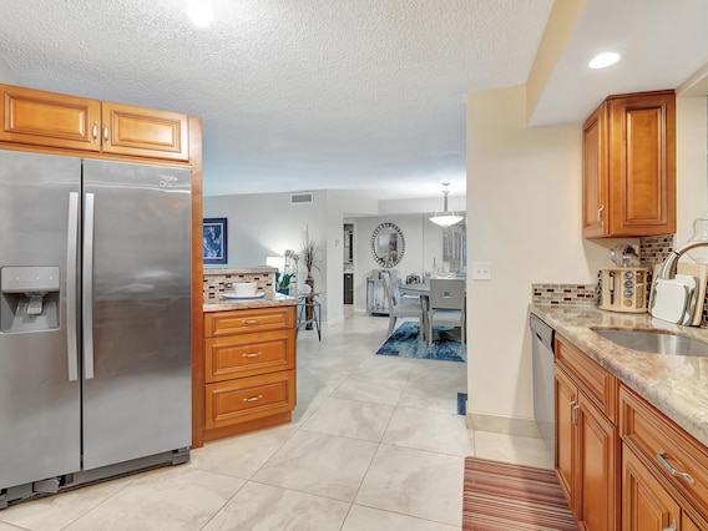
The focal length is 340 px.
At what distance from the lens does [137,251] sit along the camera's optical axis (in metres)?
1.89

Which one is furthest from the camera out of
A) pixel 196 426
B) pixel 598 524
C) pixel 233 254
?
pixel 233 254

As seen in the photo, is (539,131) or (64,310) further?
(539,131)

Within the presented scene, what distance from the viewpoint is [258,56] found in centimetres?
201

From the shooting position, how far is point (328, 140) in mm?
3431

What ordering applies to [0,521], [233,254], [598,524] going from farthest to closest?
[233,254]
[0,521]
[598,524]

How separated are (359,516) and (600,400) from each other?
3.82ft

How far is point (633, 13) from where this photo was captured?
4.05 ft

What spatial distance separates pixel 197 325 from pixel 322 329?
3.62 metres

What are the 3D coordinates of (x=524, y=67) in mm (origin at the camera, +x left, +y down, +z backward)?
(-1042, -1207, -2091)

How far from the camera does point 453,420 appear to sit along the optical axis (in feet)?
8.30

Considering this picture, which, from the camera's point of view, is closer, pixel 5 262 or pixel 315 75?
pixel 5 262

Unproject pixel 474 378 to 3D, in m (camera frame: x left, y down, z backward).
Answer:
(-0.85, 0.79, -2.41)

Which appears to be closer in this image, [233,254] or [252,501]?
[252,501]

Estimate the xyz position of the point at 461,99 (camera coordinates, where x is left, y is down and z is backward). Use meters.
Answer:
(-0.79, -1.22, -2.51)

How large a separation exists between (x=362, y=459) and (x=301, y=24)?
7.92 ft

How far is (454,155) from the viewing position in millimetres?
3900

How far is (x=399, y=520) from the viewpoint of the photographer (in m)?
1.57

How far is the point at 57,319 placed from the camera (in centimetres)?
175

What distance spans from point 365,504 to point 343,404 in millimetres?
1160

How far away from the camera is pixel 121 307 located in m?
1.86

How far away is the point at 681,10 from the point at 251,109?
2.51 m

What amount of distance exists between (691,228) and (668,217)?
0.11m
